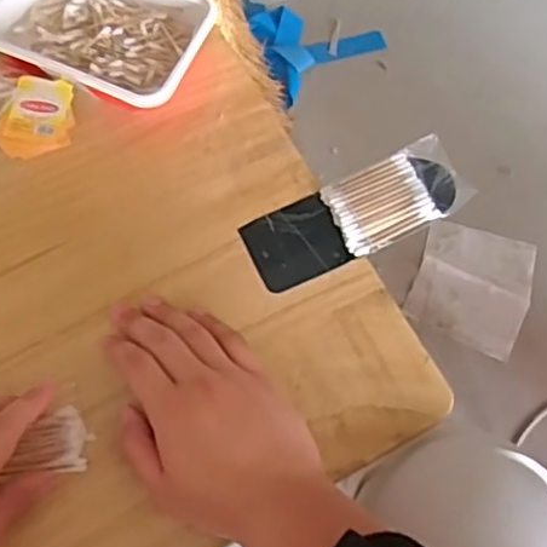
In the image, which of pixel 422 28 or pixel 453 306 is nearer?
pixel 453 306

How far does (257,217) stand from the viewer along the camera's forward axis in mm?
540

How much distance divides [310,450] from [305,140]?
726 millimetres

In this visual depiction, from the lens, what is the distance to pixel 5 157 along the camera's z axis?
547 millimetres

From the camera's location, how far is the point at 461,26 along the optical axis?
45.96 inches

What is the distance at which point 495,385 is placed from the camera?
993mm

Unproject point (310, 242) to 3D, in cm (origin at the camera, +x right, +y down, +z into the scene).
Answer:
(2.7, -2.2, 53.2)

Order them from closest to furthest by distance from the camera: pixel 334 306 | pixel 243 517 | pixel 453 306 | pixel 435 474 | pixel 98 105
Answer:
1. pixel 243 517
2. pixel 435 474
3. pixel 334 306
4. pixel 98 105
5. pixel 453 306

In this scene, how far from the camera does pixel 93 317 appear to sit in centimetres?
51.8

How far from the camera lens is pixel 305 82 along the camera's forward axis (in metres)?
1.140

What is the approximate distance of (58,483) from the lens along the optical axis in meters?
0.471

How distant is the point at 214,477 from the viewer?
16.93 inches

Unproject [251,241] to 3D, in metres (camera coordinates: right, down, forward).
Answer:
(-0.016, -0.023, 0.533)

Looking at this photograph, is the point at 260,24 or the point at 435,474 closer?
the point at 435,474

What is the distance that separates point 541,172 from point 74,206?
76.7 centimetres

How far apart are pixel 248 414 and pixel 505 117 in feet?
2.696

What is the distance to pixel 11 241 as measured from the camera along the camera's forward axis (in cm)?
53.5

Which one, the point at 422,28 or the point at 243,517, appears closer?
the point at 243,517

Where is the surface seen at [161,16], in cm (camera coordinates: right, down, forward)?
(-9.0, -20.7, 58.3)

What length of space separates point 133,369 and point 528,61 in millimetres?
922

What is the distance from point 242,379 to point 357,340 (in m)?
0.093

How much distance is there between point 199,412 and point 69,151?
235 mm

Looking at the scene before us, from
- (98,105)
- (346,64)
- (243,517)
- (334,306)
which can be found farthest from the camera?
(346,64)
